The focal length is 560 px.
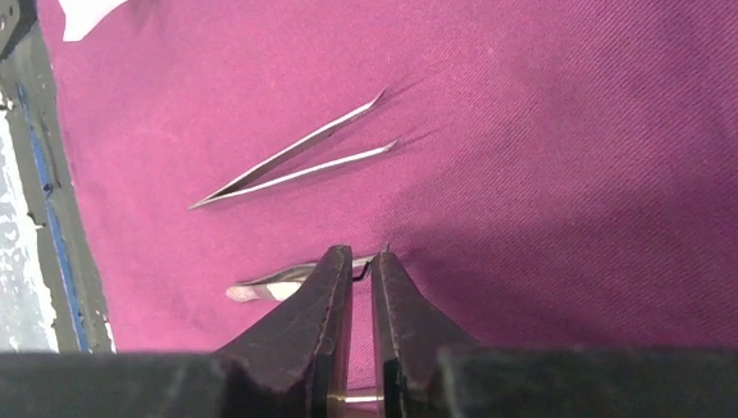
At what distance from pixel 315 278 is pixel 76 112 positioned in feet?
0.808

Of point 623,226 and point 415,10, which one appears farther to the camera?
point 415,10

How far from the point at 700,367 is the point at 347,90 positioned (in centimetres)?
13.6

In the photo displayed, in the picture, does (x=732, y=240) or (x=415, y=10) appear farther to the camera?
(x=415, y=10)

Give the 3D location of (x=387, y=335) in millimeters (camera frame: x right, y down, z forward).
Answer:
(3, 21, 91)

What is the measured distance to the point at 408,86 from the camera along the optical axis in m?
0.144

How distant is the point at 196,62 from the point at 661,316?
18.0 centimetres

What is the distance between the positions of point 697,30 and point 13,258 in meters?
0.474

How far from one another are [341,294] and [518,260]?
0.043 m

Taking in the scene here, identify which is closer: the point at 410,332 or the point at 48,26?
the point at 410,332

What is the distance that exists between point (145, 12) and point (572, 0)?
18.9 centimetres

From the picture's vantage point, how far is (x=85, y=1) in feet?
0.734

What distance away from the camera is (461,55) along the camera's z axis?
0.433ft

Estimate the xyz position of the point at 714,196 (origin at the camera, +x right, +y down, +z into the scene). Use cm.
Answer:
(6.3, -0.2, 10.0)

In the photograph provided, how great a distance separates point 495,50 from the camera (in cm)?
12.6

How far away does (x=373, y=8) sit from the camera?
0.488 feet

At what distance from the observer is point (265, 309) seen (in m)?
0.204

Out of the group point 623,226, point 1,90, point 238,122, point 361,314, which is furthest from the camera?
point 1,90

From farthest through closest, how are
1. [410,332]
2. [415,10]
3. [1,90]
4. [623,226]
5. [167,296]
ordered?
[1,90] > [167,296] > [415,10] > [623,226] > [410,332]

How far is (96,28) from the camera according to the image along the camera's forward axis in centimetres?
27.0

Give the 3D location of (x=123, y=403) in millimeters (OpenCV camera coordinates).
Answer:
(-14, 11, 33)

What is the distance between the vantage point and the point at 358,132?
0.159 metres

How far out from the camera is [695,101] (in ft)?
0.327
